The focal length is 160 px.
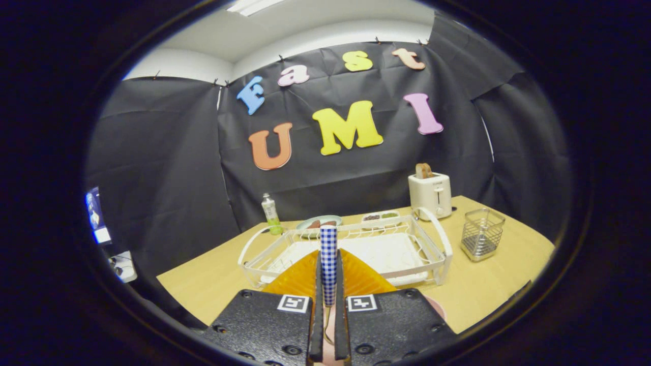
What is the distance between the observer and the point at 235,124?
981 millimetres

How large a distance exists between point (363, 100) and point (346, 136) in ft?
0.938

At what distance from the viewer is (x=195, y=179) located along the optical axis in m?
0.784

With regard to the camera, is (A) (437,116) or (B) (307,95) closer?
(A) (437,116)

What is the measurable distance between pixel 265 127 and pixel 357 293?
3.601 feet

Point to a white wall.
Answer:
(204, 63)

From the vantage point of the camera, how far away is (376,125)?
81.8 cm

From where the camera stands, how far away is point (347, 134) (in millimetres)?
857

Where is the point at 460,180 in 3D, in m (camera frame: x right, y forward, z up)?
(0.747, 0.720, 0.045)

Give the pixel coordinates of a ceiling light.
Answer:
(252, 4)

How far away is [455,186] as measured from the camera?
73.1 centimetres

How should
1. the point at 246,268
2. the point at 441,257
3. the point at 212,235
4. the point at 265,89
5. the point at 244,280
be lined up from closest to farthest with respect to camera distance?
1. the point at 441,257
2. the point at 246,268
3. the point at 244,280
4. the point at 212,235
5. the point at 265,89

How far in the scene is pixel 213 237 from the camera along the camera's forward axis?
822 millimetres

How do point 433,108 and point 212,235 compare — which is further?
point 212,235

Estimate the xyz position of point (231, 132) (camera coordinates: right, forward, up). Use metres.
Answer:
(-0.721, 0.970, 0.457)

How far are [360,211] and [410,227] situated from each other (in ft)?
1.457

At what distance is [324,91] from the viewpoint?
0.854 metres

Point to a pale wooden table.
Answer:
(509, 264)

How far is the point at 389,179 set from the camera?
0.824m

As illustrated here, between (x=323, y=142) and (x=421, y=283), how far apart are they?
2.819 feet
